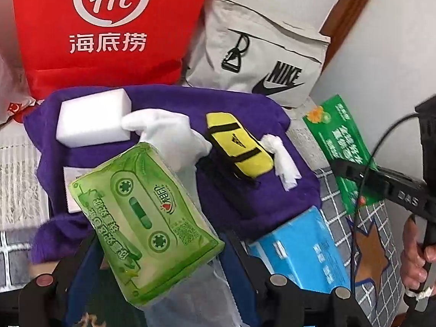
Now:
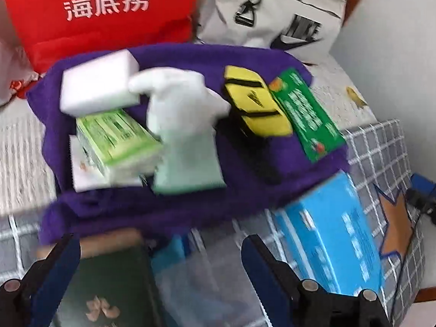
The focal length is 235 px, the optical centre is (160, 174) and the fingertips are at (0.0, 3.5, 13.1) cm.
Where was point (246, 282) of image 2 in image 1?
[222, 304]
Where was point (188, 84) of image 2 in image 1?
[175, 125]
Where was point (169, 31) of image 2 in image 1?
[161, 71]
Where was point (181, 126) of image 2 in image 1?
[167, 163]
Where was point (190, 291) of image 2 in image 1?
[170, 312]
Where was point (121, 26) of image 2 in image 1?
[117, 64]
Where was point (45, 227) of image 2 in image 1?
[37, 244]
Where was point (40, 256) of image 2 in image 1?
[34, 272]
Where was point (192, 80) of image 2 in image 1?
[179, 122]
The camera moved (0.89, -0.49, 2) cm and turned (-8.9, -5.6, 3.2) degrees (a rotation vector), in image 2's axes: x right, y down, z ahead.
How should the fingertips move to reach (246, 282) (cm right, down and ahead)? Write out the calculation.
In image 1: (222, 304)
Lens distortion: too large to triangulate
Estimated depth ≈ 20.3 cm
Right of the camera ≈ 8.5 cm
Down from the camera ≈ 10.6 cm
Offset = (right, down, depth) − fingertips = (8.5, 10.6, 20.3) − (0.0, 3.5, 13.1) = (8.5, 7.1, 7.2) cm
Would closing now pinch that exact spot? no
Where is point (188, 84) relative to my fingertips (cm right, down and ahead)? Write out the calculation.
In image 1: (175, 125)
Lens distortion: small
Corrected for the turn = (175, 125) rotated by (8.9, 5.6, -3.2) degrees = (196, 83)
Parallax in x = 196 − 188 = 8 px, too small to triangulate
Estimated depth ≈ 19.6 cm
Right of the camera ≈ 2.5 cm
Down from the camera ≈ -8.0 cm
Offset = (right, down, depth) − fingertips = (2.5, -8.0, 19.6) − (0.0, 3.5, 13.1) = (2.5, -11.5, 6.5) cm
Would closing now pinch that exact spot? no
